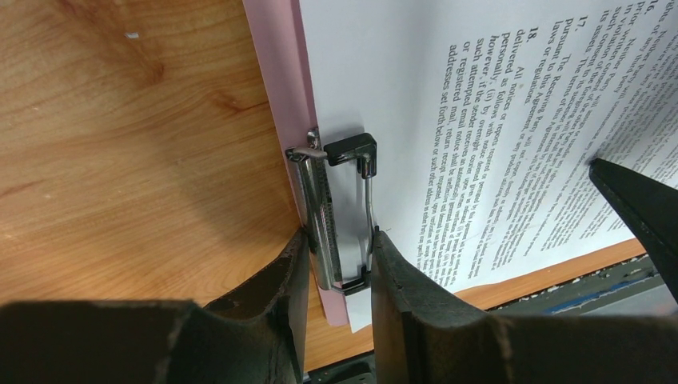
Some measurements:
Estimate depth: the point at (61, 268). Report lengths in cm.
approx. 12.5 cm

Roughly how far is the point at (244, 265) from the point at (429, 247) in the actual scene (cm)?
approx. 9.4 cm

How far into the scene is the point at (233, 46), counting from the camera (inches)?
approx. 3.4 in

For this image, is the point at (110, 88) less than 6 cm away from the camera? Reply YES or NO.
NO

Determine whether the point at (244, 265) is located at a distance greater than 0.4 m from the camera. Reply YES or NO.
NO

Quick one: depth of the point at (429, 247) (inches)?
approx. 7.2 in

